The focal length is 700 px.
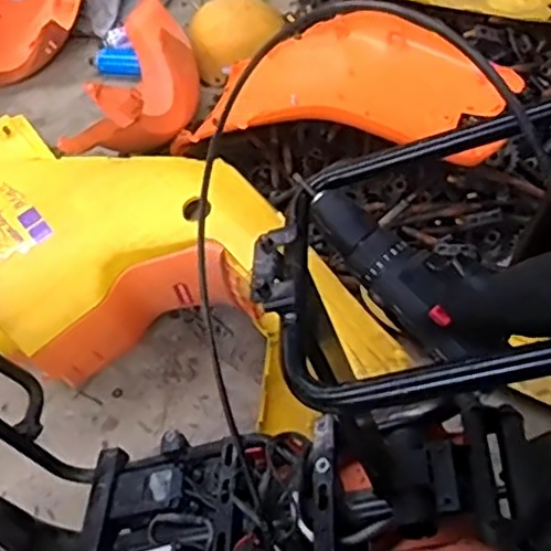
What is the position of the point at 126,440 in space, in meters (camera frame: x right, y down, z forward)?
(-0.228, 0.251, 1.098)

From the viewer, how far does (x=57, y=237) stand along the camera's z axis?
0.985 meters

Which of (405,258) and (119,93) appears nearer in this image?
(405,258)

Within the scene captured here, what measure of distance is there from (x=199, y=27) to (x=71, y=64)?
0.351 metres

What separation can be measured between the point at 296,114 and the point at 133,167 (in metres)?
0.313

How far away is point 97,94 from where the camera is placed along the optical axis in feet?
4.877

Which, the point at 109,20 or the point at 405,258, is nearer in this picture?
the point at 405,258

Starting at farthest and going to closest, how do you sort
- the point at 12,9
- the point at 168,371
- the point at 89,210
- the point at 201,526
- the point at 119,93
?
the point at 12,9 → the point at 119,93 → the point at 168,371 → the point at 89,210 → the point at 201,526

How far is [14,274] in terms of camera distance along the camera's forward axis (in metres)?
0.977

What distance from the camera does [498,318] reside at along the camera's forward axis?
0.445 m

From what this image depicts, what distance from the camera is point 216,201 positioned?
100.7 cm

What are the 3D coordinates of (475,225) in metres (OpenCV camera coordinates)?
(0.355, -0.089, 1.244)

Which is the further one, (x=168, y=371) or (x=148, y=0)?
(x=148, y=0)

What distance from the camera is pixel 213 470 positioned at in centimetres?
86.2

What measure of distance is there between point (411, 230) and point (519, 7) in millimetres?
502

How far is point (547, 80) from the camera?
134.7 cm

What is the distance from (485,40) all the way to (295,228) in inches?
40.31

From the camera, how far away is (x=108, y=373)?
117.9cm

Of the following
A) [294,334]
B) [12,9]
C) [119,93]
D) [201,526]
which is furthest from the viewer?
[12,9]

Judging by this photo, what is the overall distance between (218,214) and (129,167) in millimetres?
161

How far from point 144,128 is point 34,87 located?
1.521 feet

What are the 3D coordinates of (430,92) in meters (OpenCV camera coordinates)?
(0.285, -0.338, 1.276)

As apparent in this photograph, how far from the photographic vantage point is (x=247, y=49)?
1.554 m
